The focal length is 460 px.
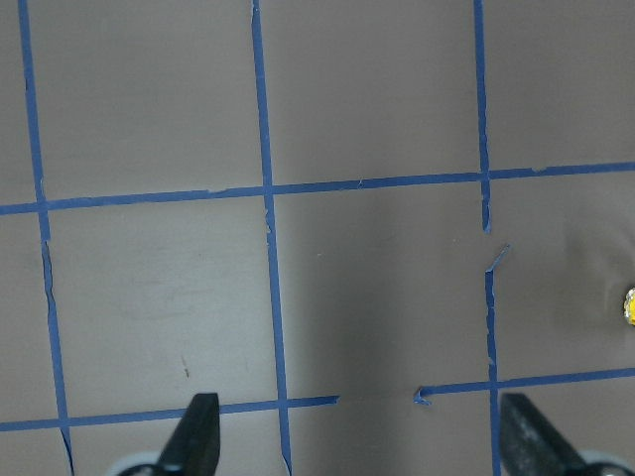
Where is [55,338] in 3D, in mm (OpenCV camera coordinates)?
(-290, 110, 498)

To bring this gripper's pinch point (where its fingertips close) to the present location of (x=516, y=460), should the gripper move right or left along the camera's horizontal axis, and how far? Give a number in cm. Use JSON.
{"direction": "right", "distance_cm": 4.4}

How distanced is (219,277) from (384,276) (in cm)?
18.2

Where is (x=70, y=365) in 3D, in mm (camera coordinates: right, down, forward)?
(-274, 140, 500)

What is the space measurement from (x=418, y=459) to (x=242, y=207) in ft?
1.153

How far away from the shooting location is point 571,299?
0.528 m

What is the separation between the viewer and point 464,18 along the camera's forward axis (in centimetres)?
50.1

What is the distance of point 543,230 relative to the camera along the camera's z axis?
20.50 inches

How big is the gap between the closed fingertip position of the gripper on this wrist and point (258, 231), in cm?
35.8

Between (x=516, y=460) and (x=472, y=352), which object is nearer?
(x=516, y=460)

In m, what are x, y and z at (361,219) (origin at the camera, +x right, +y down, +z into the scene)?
(0.044, -0.019, 0.509)

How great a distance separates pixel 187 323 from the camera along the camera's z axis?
0.505m

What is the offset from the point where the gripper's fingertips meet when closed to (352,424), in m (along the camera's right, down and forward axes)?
(0.023, 0.155, 0.362)

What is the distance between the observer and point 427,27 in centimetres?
49.9

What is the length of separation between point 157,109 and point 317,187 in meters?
0.191

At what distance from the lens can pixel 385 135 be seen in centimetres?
50.4

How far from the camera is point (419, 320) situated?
519mm

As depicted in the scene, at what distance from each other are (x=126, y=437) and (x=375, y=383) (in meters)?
0.284

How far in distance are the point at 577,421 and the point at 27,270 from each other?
645mm

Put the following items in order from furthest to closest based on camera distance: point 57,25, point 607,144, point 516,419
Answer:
point 607,144 → point 57,25 → point 516,419

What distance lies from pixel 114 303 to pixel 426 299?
13.53 inches

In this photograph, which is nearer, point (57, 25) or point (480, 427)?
point (57, 25)

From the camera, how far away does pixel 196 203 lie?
49.8 cm

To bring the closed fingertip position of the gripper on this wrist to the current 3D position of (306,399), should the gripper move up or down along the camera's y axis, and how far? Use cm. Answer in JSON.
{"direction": "down", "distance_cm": 12.4}

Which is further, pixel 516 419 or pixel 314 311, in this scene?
pixel 314 311

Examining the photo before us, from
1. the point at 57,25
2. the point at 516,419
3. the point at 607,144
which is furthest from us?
the point at 607,144

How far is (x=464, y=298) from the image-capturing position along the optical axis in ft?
1.707
